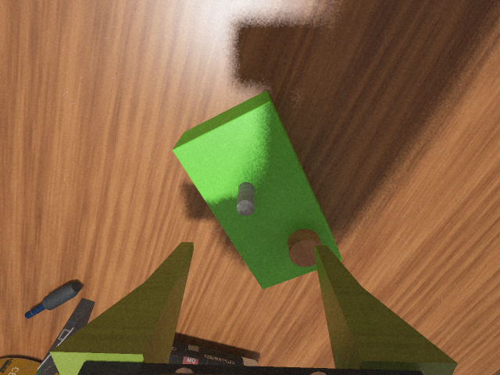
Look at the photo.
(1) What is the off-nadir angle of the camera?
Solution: About 27 degrees.
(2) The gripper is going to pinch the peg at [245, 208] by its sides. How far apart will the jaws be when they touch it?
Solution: About 0.01 m.
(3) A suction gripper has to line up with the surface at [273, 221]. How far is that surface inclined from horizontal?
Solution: About 0 degrees.
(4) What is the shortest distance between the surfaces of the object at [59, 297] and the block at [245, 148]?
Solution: About 0.15 m.
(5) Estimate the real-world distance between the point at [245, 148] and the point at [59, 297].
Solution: About 0.21 m.
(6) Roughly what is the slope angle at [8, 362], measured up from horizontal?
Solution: About 89 degrees.
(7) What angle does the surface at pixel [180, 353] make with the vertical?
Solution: About 8 degrees.
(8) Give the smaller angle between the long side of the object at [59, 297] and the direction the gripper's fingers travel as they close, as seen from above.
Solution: About 34 degrees.
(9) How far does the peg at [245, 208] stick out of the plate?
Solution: About 0.02 m.
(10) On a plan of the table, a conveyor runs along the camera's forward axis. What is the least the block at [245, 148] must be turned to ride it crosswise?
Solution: About 64 degrees.
